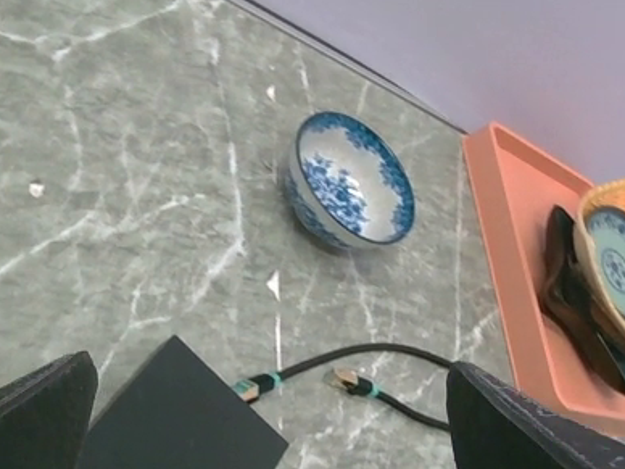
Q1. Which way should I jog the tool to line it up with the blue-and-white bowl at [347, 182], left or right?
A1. right

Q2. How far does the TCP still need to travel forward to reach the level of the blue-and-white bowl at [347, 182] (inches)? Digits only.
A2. 13.5

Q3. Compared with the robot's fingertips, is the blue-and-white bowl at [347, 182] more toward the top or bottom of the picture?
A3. top

